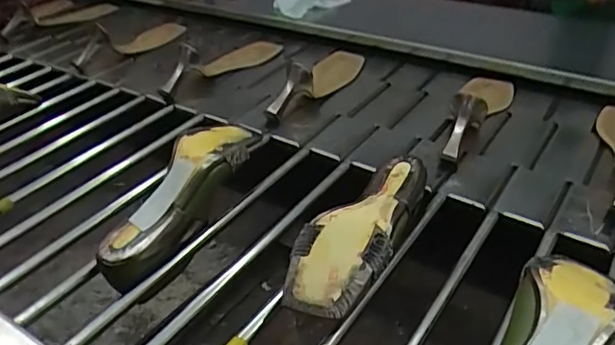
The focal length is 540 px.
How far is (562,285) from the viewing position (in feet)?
1.412

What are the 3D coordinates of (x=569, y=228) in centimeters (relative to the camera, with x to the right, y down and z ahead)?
(27.8, 6.0, 57.4)

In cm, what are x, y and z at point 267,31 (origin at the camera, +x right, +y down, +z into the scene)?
(-7.6, -26.6, 102.2)

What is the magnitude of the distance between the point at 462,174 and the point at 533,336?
0.944 feet

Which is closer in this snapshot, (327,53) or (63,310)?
(63,310)

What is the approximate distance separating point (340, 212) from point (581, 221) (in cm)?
27.2

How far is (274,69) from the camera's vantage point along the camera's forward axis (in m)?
0.925

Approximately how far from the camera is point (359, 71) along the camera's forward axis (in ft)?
2.934

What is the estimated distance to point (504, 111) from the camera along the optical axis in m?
0.762

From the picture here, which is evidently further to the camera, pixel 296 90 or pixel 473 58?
pixel 473 58

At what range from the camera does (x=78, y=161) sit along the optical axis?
0.742 meters

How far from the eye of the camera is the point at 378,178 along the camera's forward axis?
588 millimetres

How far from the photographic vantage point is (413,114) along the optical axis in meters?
0.785

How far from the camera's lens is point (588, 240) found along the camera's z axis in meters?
0.562

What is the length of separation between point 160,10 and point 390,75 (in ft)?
1.722

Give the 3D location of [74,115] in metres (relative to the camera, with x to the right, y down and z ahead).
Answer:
(-0.345, -0.084, 0.803)

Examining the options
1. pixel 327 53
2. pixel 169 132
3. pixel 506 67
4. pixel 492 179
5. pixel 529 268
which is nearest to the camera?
pixel 529 268

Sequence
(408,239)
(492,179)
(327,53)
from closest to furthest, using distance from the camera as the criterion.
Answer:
(408,239), (492,179), (327,53)

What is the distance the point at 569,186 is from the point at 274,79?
1.523 ft

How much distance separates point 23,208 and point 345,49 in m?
0.542

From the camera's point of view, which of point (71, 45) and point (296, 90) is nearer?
point (296, 90)

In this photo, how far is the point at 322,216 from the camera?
512mm

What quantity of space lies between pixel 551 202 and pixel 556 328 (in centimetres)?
24.5
